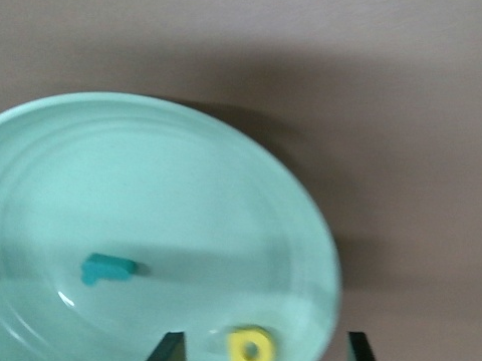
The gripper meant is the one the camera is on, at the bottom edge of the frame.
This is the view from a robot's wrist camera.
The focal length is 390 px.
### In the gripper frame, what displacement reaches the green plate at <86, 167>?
Left 89 millimeters; up 76 millimeters; forward 31 millimeters

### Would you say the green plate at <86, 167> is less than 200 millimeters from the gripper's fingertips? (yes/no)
Yes

